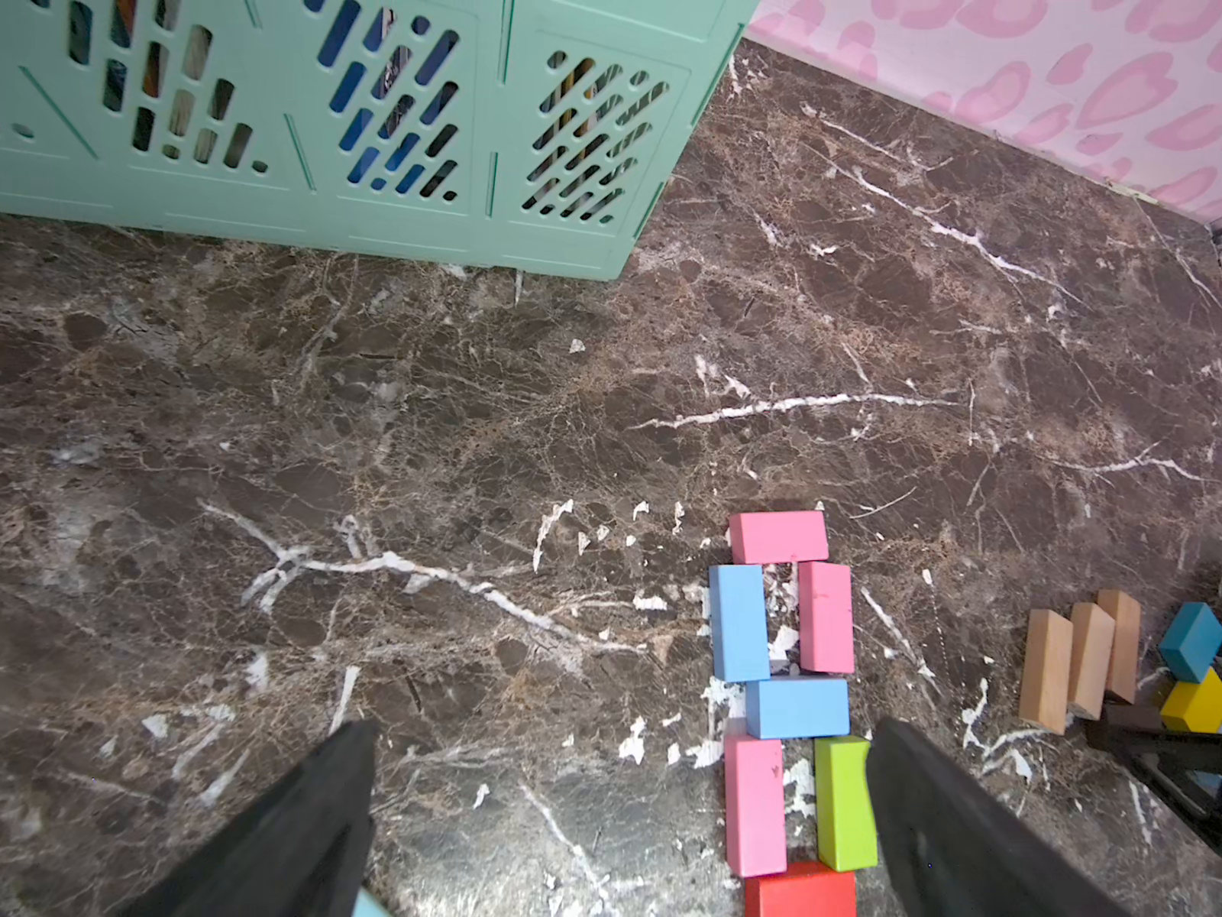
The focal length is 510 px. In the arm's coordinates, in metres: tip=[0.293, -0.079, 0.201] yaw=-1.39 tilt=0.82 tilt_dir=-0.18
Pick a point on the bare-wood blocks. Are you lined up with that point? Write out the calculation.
Bare-wood blocks: pixel (1082, 659)
Spot straight below the gripper: (498, 665)
Error right in the picture ~ 0.409 m
Error up in the picture ~ -0.007 m
Picture right, in the arm's axes = (cos(yaw), sin(yaw)) = (cos(-1.39), sin(-1.39)) = (0.180, -0.984)
Picture up, in the arm's axes = (-sin(yaw), cos(yaw)) = (0.984, 0.180)
Move = error right * picture right + error up * picture up = 0.409 * (0.180, -0.984) + (-0.007) * (0.984, 0.180) = (0.067, -0.404) m
New position = tip + move = (0.293, -0.079) + (0.067, -0.404) = (0.360, -0.483) m
Length of the move = sqrt(0.067**2 + (-0.404)**2) = 0.410 m
Lined up (within 0.02 m)? 0.410 >= 0.02, so no
